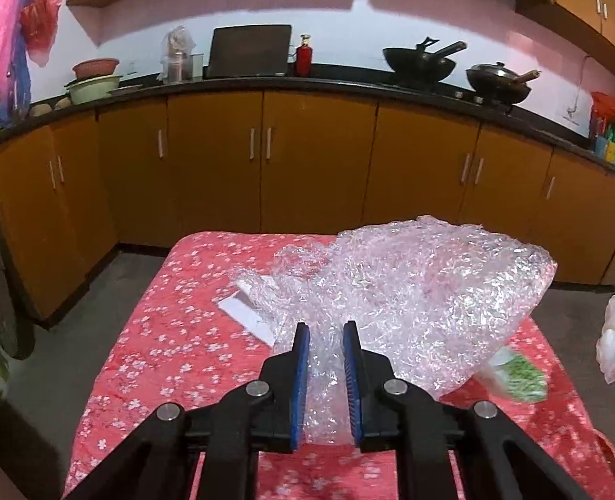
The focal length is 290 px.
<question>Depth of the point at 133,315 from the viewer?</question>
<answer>About 31.7 centimeters</answer>
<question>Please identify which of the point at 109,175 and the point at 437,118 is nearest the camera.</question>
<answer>The point at 437,118</answer>
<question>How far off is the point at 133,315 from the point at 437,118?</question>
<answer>About 99.8 centimeters</answer>
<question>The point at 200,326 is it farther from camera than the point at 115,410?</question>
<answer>Yes</answer>
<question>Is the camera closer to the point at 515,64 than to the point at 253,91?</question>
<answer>No</answer>
